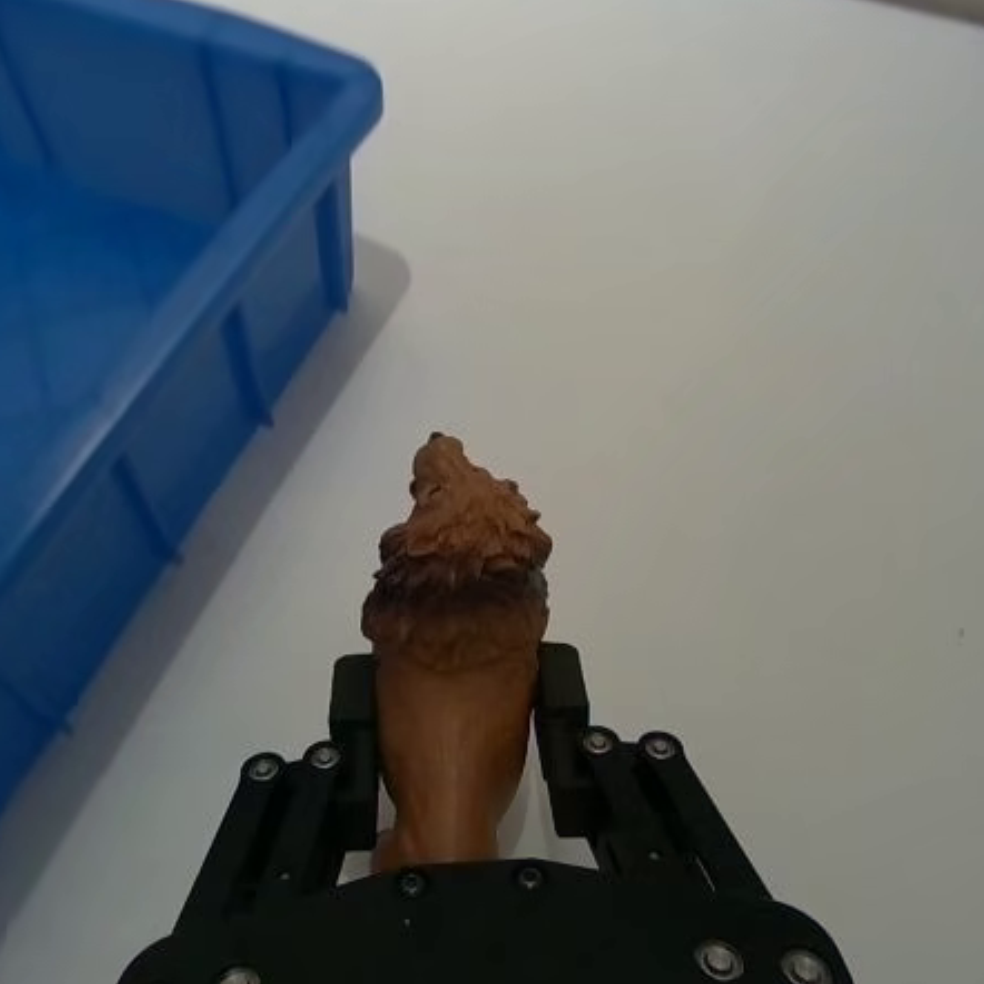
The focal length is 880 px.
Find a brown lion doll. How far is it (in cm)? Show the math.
Location: (457, 606)
Edges: (374, 650), (534, 659)
Apparent size = sqrt((534 - 374)^2 + (659 - 650)^2) = 160 px
Real size: about 2.9 cm
Distance = focal length * real size / apparent size = 880 * 2.9 / 160 = 15.9 cm
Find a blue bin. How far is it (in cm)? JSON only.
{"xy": [36, 199], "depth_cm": 28.8}
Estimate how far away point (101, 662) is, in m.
0.208
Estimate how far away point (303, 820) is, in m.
0.136
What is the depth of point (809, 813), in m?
0.197
